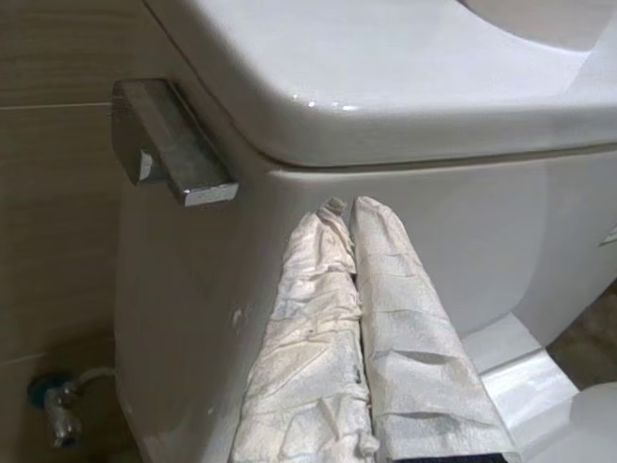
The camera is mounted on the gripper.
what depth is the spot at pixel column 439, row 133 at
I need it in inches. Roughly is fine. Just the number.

10

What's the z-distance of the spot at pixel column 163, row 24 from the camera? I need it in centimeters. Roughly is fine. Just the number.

28

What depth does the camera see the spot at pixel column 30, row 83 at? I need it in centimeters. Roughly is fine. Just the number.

42

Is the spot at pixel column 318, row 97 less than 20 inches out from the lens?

Yes

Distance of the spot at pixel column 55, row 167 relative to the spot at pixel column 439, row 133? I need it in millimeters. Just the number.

345

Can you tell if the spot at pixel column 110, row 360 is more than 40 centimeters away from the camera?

Yes

